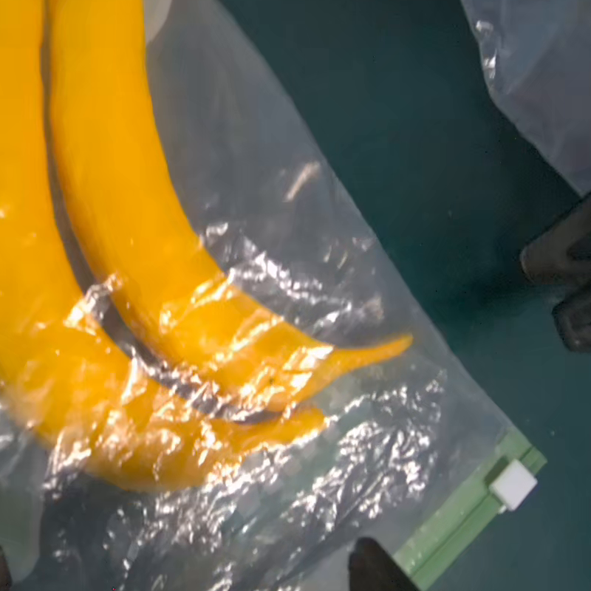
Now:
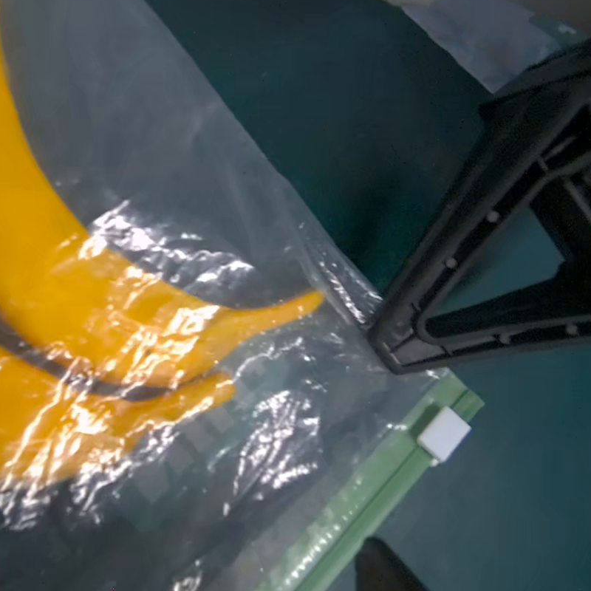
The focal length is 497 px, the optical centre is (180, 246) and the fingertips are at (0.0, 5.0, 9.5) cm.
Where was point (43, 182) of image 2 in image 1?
[191, 231]
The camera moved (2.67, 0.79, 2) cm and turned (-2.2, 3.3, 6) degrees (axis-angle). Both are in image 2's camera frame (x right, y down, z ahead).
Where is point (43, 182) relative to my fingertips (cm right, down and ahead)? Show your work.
In image 1: (191, 231)
Lens distortion: small
Without the rotation = (191, 231) rotated by (2.2, -3.3, -6) degrees = (160, 212)
Parallax in x = 160 - 43 = 117 px
Pixels from centre = 160 - 180 = -20 px
Depth = (focal length · move right - pixels from centre · move ahead) / parallax = (497 · 2.67 - (-20) · 2) / 117 = (1326.99 - (-40)) / 117 = 1366.99 / 117 = 11.7 cm
Right of the camera = (x - centre x) · depth / focal length = (43 - 180) · 11.7 / 497 = -3.2 cm
Down from the camera = (y - centre y) · depth / focal length = (182 - 246) · 11.7 / 497 = -1.5 cm
From the fingertips = (right, down, depth) - fingertips = (-3.2, -1.5, 11.7) - (0.0, 5.0, 9.5) = (-3.2, -6.5, 2.2) cm
Between the fingers? no
